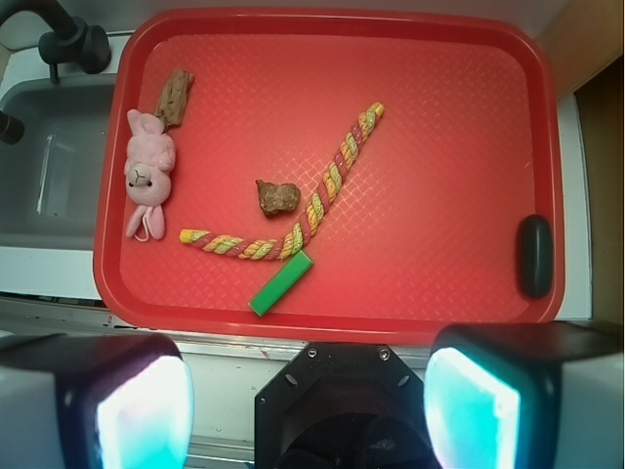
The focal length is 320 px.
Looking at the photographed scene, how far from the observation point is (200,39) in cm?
30.0

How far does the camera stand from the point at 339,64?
0.293 metres

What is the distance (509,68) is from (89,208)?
417 mm

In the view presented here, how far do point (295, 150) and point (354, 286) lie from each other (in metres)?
0.131

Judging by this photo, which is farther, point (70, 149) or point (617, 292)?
point (70, 149)

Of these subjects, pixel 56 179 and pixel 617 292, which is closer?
pixel 617 292

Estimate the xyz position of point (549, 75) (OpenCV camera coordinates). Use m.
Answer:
(0.234, -0.151, 0.273)

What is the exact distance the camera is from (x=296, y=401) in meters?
0.250

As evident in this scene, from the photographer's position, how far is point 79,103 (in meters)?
0.300

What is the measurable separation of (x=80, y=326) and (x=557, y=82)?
1.628 ft

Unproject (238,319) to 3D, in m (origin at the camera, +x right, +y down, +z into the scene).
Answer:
(-0.049, 0.067, 0.271)

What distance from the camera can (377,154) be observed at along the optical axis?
0.285 meters

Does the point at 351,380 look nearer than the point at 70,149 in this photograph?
Yes

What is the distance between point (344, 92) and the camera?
0.291 m

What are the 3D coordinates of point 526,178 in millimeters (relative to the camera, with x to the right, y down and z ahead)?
(208, -55, 279)

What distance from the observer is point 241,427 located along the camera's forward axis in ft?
0.883

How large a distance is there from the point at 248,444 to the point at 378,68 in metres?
0.353

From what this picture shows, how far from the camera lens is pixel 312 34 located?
29.6cm

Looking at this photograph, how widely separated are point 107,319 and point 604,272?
1.461 ft

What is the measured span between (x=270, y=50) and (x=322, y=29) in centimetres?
5.2

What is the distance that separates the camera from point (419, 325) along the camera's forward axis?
26.9 centimetres
